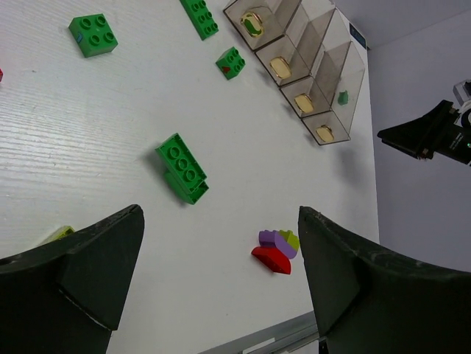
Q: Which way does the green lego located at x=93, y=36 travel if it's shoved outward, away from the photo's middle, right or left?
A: left
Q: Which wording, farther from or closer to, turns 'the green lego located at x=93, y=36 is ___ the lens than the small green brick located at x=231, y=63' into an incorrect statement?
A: farther from
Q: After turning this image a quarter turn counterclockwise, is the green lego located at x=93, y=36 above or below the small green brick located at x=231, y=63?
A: below
